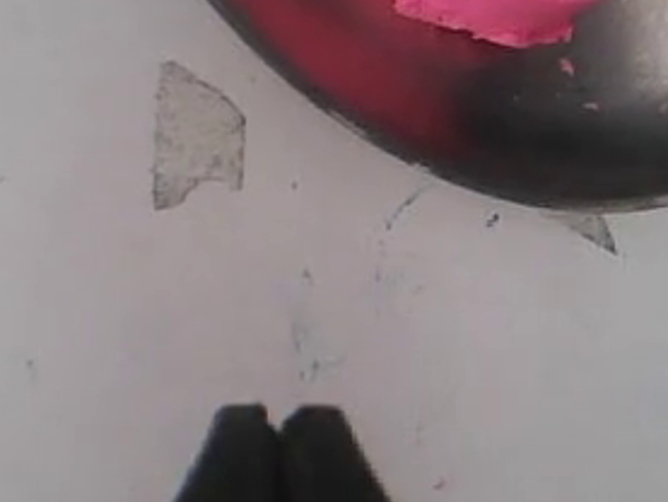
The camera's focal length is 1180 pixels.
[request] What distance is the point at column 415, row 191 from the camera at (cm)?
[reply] 28.1 cm.
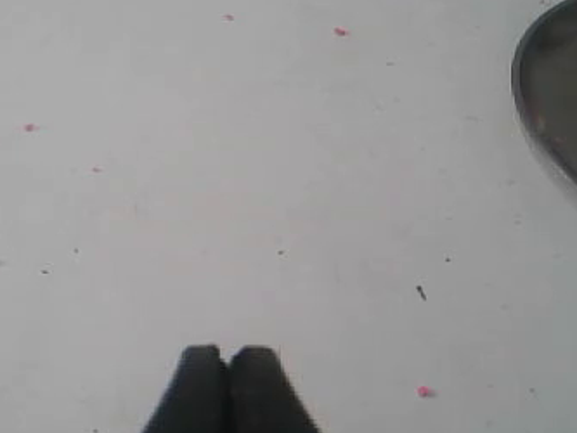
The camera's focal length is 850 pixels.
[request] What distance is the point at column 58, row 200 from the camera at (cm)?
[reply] 35.3 cm.
